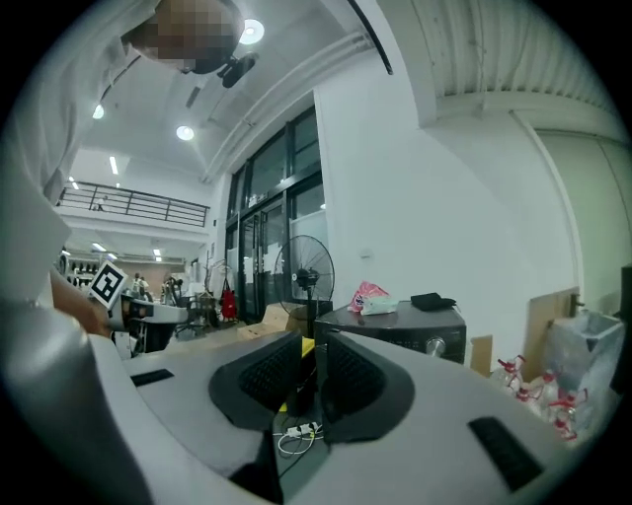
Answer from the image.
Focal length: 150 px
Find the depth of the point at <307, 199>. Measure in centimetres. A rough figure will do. 240 cm
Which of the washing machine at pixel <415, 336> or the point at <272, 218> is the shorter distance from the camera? the washing machine at pixel <415, 336>
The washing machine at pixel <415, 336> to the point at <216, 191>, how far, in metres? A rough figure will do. 6.11 m
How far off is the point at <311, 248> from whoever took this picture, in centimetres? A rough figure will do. 181 cm
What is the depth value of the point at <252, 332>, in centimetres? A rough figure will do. 144 cm
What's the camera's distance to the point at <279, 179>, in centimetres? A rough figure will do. 286 cm
